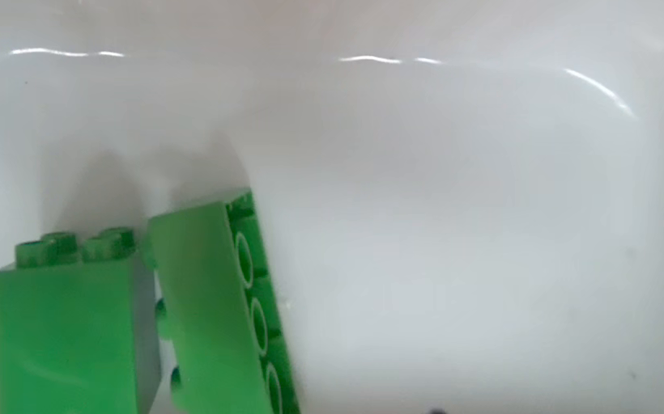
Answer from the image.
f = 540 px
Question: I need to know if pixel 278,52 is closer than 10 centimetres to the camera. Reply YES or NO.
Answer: NO

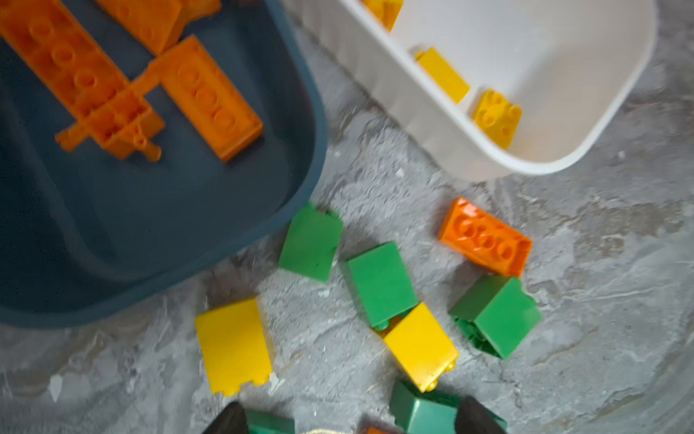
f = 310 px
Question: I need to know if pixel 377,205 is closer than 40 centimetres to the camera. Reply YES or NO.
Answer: YES

